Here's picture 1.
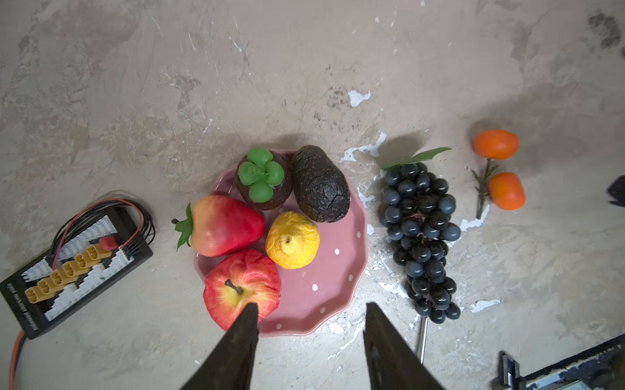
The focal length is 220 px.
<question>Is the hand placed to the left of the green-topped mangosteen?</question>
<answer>no</answer>
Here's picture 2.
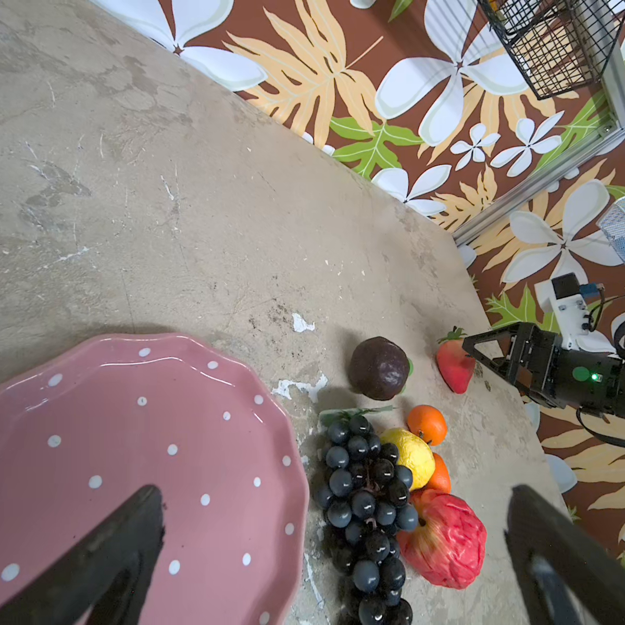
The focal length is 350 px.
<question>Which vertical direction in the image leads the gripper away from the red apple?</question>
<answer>up</answer>
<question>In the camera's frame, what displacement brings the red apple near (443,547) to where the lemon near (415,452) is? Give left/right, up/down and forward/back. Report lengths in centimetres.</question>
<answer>left 1.3 centimeters, up 5.6 centimeters, forward 4.0 centimeters</answer>
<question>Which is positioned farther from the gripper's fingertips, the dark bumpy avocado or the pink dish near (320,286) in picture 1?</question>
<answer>the pink dish</answer>
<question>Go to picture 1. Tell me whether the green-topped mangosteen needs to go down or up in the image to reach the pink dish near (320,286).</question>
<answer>down</answer>
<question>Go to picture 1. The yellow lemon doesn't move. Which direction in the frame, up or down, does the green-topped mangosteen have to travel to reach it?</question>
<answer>down</answer>
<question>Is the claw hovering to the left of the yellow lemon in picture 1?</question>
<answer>no</answer>
